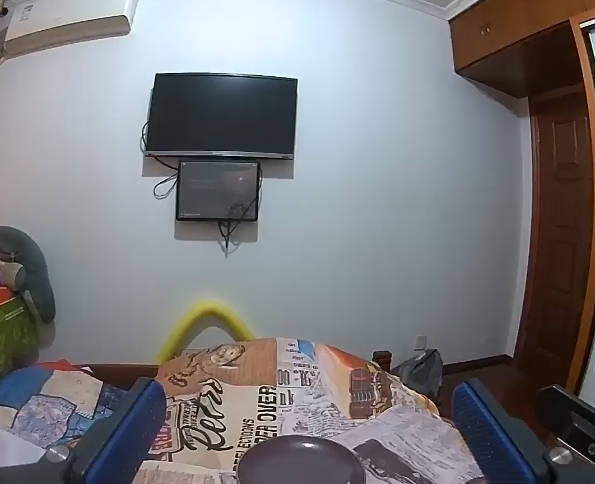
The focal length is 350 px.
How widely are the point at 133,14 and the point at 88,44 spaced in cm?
29.6

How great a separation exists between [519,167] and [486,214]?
0.53m

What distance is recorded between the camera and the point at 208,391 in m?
0.69

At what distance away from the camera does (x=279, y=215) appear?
5.728 ft

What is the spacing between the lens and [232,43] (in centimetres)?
163.2

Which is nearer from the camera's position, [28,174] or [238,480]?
[238,480]

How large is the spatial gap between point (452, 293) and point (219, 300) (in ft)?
4.69

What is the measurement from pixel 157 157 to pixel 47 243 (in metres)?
0.74

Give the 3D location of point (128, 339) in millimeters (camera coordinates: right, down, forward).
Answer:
(-884, 479, 1589)

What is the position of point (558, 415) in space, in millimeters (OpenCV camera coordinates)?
(105, 66, 95)

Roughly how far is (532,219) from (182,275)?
229.5cm

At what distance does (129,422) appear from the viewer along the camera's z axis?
0.276 feet

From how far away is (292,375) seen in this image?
0.82 metres

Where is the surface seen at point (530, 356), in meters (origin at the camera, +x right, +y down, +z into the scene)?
(1.659, 0.765, 1.940)

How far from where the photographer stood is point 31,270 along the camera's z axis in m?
1.32

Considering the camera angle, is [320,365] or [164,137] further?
[164,137]

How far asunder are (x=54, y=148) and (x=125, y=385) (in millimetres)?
1299

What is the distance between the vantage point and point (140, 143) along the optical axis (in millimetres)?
1566

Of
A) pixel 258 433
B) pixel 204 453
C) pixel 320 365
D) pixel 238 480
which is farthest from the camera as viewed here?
pixel 320 365

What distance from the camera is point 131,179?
5.135 ft

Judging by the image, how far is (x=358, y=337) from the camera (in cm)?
189.8

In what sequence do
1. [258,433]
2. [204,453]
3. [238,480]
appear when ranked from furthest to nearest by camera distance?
1. [258,433]
2. [204,453]
3. [238,480]
